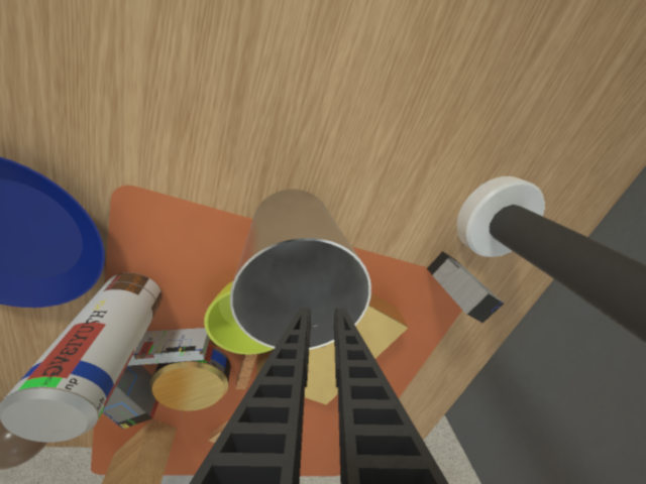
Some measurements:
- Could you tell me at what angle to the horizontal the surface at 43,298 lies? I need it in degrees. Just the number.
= 35
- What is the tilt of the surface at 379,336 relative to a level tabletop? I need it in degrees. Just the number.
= 0
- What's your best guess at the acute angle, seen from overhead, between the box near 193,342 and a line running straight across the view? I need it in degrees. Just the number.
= 4
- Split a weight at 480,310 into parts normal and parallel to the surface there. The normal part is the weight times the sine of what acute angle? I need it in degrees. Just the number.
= 89
